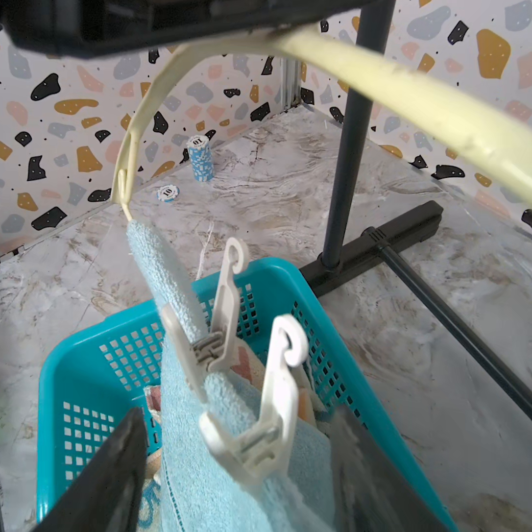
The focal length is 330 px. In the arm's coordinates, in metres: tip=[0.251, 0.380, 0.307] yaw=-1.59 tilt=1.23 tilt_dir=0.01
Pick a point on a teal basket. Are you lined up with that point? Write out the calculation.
Teal basket: pixel (100, 369)
Where the gripper would land if it went straight down: (265, 528)
Gap right in the image ≈ -0.162 m
Gap up in the image ≈ 0.111 m
Image right, in the arm's axes = (cos(yaw), sin(yaw)) = (cos(-1.59), sin(-1.59)) = (-0.019, -1.000)
Image up, in the arm's axes = (-sin(yaw), cos(yaw)) = (1.000, -0.019)
Move = gap right × image right + gap up × image up = -0.162 × (-0.019, -1.000) + 0.111 × (1.000, -0.019) = (0.114, 0.160) m
New position = tip + move = (0.251, 0.380) + (0.114, 0.160) = (0.365, 0.540) m
Length of the move = √(0.114² + 0.160²) = 0.196 m
Lined up (within 0.02 m)? 0.196 ≥ 0.02, so no
